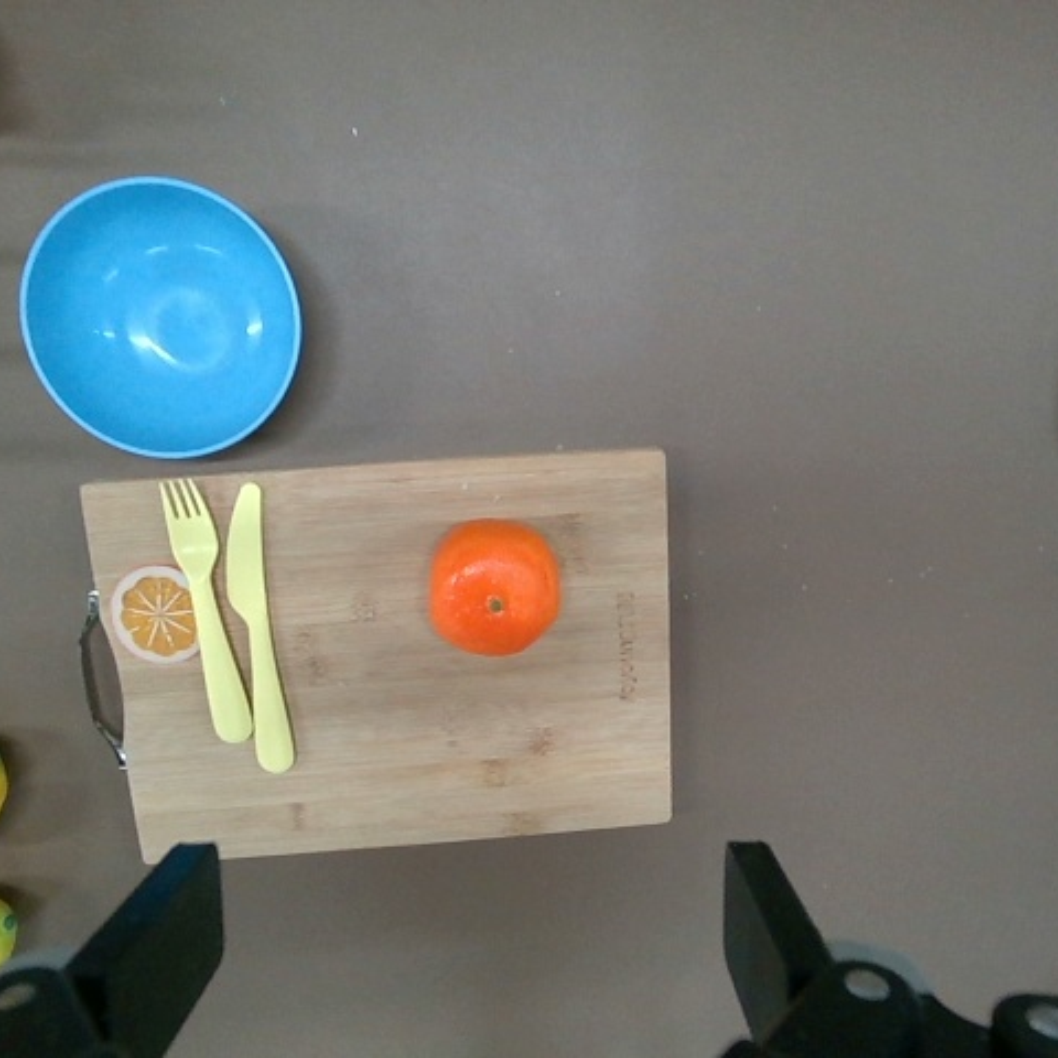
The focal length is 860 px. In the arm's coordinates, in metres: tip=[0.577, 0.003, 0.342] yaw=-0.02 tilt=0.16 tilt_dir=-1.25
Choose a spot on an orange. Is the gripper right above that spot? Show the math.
Orange: pixel (494, 574)
Going straight down, the gripper lands at: (477, 507)
Error right in the image ≈ 0.008 m
Error up in the image ≈ -0.023 m
Image right, in the arm's axes = (cos(yaw), sin(yaw)) = (cos(-0.02), sin(-0.02)) = (1.000, -0.020)
Image up, in the arm's axes = (-sin(yaw), cos(yaw)) = (0.020, 1.000)
Move = error right * image right + error up * image up = 0.008 * (1.000, -0.020) + (-0.023) * (0.020, 1.000) = (0.008, -0.023) m
Target = tip + move = (0.577, 0.003) + (0.008, -0.023) = (0.585, -0.020) m
Distance to move = sqrt(0.008^2 + (-0.023)^2) = 0.024 m
Lined up (within 0.02 m)? 0.024 >= 0.02, so no
